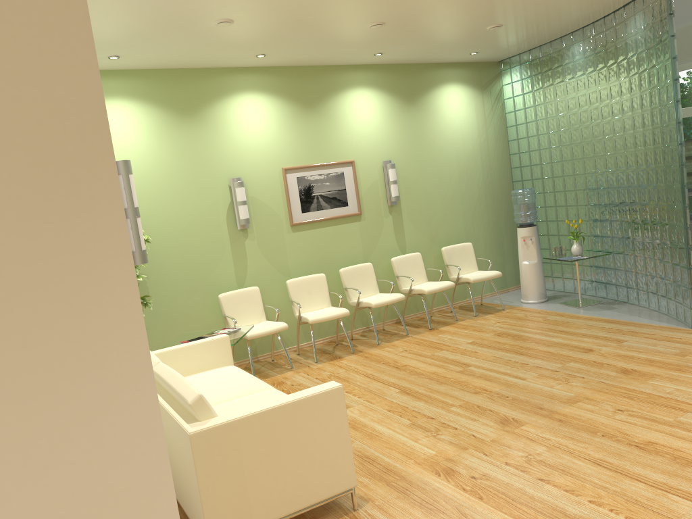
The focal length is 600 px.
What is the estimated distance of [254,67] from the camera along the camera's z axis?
22.5ft

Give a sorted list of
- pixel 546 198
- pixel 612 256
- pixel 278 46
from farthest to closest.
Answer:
pixel 546 198, pixel 612 256, pixel 278 46

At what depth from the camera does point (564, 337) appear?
6193mm

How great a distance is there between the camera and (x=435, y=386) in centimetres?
528

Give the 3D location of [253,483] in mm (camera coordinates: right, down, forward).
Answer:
(-477, 1151, 3079)

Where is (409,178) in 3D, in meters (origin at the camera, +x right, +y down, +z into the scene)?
(0.84, -1.08, 7.97)

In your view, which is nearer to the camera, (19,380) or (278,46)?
(19,380)

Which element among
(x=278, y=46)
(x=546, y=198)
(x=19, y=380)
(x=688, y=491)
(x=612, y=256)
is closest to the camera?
(x=19, y=380)

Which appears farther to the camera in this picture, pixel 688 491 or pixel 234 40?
pixel 234 40

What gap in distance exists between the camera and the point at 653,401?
431cm

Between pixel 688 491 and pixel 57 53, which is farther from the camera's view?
pixel 688 491

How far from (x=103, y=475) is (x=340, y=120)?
578cm

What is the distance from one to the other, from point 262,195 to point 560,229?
412cm

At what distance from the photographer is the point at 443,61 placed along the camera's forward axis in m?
8.08

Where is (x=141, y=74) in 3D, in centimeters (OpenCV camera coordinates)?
(-214, -193, 626)

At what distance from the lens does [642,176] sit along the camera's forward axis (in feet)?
21.6

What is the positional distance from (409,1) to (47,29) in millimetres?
3721

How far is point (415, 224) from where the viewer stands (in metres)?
8.04

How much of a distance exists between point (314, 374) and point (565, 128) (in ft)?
15.1

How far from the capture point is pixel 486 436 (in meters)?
4.12

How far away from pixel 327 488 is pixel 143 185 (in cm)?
416

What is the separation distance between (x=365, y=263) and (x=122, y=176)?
4989mm

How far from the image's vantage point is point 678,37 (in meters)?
8.92
